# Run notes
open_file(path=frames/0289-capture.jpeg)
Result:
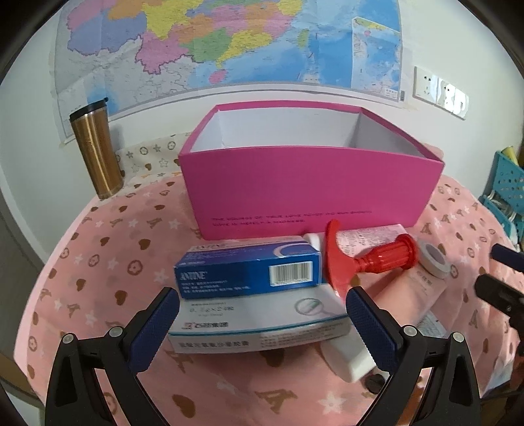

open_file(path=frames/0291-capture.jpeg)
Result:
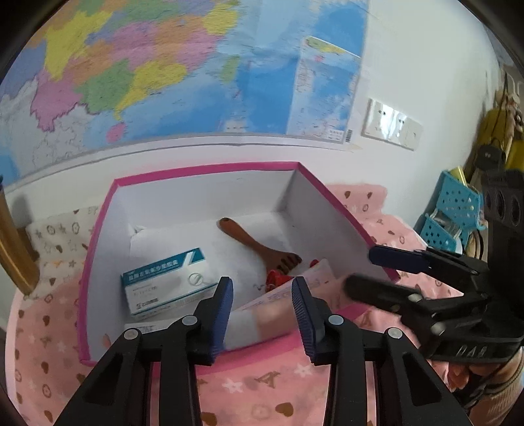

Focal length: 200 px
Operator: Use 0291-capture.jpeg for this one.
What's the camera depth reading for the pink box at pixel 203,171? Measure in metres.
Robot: 0.273 m from the camera.
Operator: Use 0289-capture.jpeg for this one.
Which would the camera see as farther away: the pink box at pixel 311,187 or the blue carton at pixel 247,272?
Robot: The pink box.
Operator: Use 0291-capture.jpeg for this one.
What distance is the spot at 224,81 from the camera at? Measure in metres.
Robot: The camera is 0.226 m from the spot at 224,81.
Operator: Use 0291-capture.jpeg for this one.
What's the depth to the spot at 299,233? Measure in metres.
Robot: 0.344 m, roughly.
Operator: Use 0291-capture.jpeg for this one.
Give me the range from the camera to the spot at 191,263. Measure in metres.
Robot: I'd say 0.248 m.
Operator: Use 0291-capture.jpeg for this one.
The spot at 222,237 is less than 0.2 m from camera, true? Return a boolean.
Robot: False
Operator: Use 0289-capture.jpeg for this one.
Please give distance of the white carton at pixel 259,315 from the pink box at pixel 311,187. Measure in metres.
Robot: I get 0.120 m.
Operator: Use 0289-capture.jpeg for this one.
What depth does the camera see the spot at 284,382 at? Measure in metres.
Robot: I'd estimate 0.114 m.
